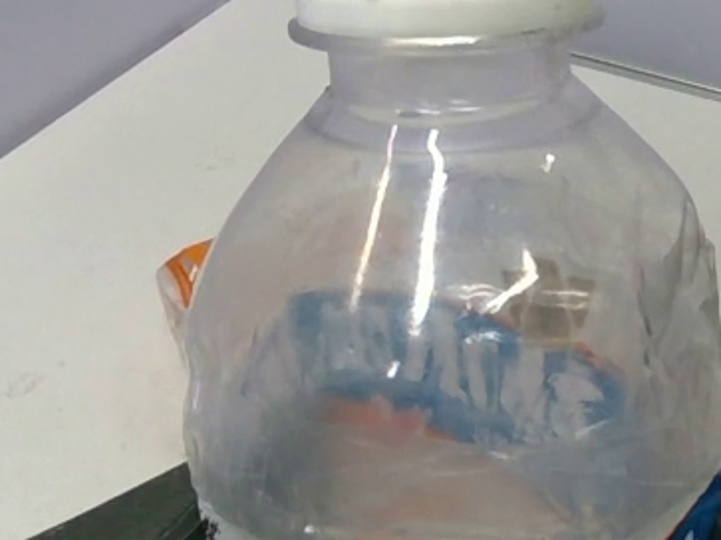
Estimate the distance from the camera to point column 644, row 479. Say it as you would aloud. eight centimetres
need distance point column 428, row 211 to point column 491, row 2
Say it as you would aloud. two centimetres
What's the distance to point column 424, row 300 from the camera position? Say it as you would aloud. eight centimetres
What is the distance between the camera and point column 650, row 535? Say it as you would aloud. eight centimetres
Work out how far point column 668, row 485 is from the camera's viewpoint. Say it as you would aloud. eight centimetres
Say the depth of point column 428, row 211. Say it as you would aloud. eight centimetres
How far off is point column 491, row 2 from whoever took this picture? Say it as you would aloud. eight centimetres
